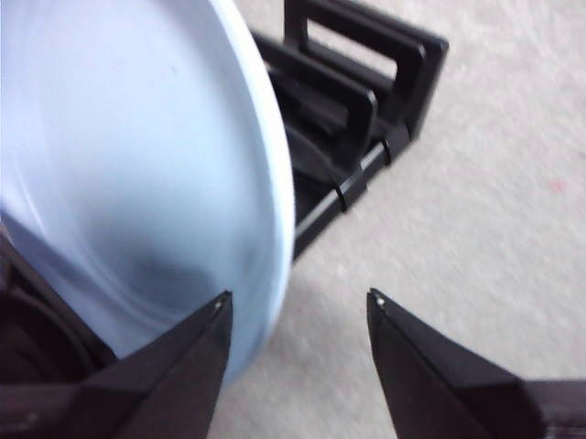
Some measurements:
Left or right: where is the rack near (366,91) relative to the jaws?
right

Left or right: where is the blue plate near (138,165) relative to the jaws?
left

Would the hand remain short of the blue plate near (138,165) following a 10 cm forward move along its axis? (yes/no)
No

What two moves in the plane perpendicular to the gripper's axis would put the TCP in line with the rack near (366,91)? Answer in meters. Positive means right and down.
0.036, -0.058

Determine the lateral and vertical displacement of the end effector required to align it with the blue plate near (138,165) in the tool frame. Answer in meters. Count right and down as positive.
-0.067, -0.032

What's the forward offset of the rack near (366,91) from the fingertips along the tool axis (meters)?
0.118

